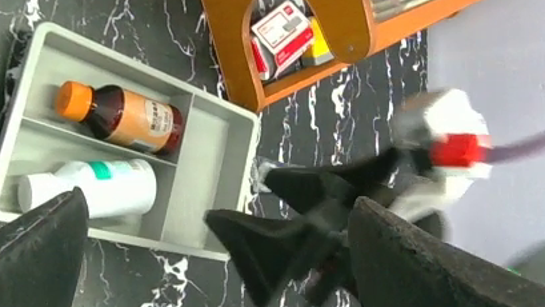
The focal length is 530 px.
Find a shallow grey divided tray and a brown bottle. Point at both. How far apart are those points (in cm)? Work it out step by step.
Shallow grey divided tray: pixel (201, 178), depth ≈ 51.0 cm
Brown bottle: pixel (121, 118), depth ≈ 40.0 cm
Gap in the image plane ≈ 7.9 cm
Depth gap = 51.0 - 40.0 = 11.0 cm
Straight-line distance = sqrt(gap in the image plane^2 + depth gap^2) = sqrt(7.9^2 + 11.0^2) = 13.5 cm
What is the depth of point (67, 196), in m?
0.139
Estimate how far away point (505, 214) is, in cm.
77.7
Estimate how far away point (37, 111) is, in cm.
40.0
